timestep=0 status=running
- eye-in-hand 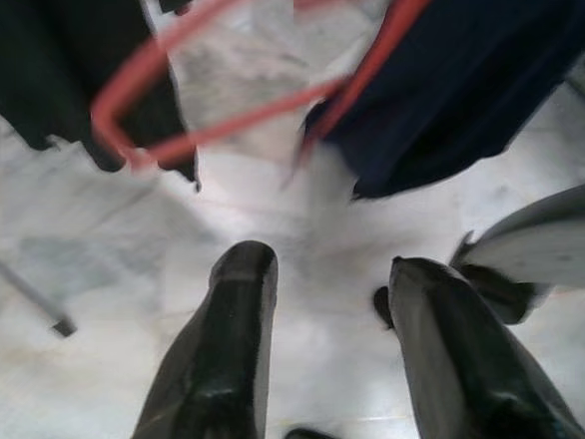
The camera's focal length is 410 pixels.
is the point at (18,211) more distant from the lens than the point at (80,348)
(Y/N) Y.
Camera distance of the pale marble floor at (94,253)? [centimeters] Approximately 77.1 cm.
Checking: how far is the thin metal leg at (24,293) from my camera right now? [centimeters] Approximately 72.9 cm.
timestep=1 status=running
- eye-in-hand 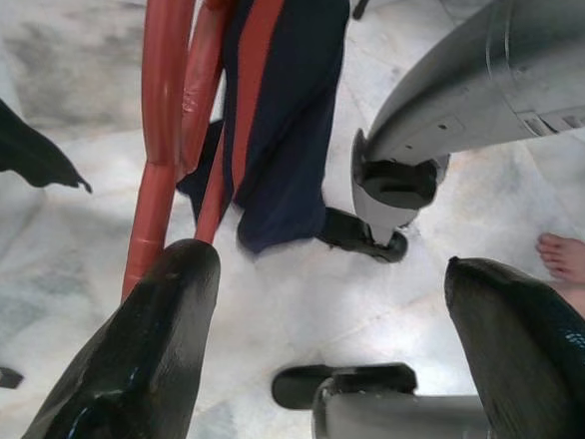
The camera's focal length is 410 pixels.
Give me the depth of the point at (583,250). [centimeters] Approximately 77.1 cm.
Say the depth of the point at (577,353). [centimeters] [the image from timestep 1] Approximately 6.1 cm.
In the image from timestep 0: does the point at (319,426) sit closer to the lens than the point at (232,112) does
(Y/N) Y.
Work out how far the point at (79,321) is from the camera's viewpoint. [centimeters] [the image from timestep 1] Approximately 68.6 cm.
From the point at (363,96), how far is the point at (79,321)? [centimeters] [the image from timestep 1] Approximately 69.8 cm.
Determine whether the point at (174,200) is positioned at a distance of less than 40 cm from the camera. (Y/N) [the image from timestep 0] N.
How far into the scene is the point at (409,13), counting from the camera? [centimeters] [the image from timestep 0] Approximately 21.5 cm.
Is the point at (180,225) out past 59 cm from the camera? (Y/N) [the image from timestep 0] Y.
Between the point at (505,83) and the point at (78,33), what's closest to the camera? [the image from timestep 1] The point at (505,83).
